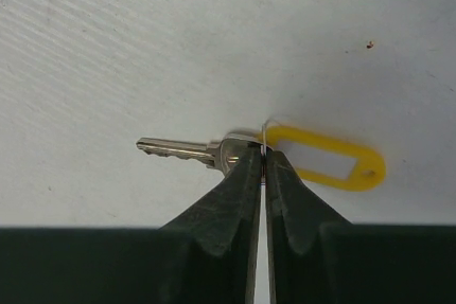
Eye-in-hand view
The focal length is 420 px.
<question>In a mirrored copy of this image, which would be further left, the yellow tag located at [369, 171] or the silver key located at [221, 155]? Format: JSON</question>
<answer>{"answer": "the yellow tag"}</answer>
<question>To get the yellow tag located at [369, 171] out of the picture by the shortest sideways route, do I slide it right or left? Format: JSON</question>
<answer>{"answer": "right"}</answer>
